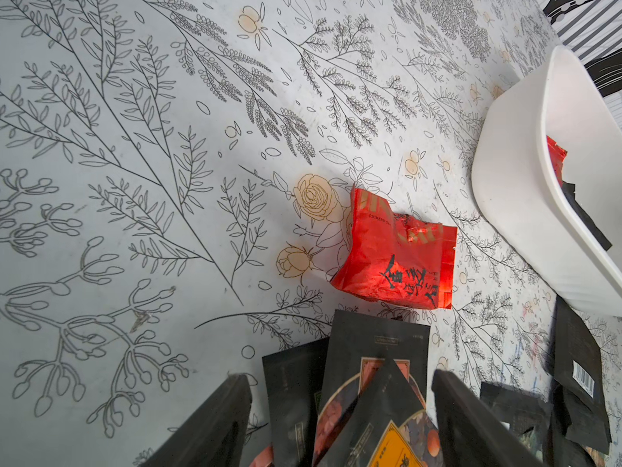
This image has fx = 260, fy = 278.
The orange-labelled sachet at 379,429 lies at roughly 13 centimeters from the camera.
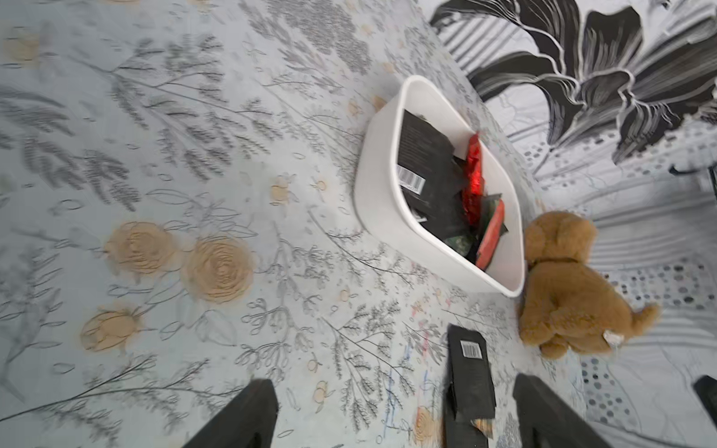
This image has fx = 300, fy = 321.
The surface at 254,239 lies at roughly 22 centimeters from the camera.
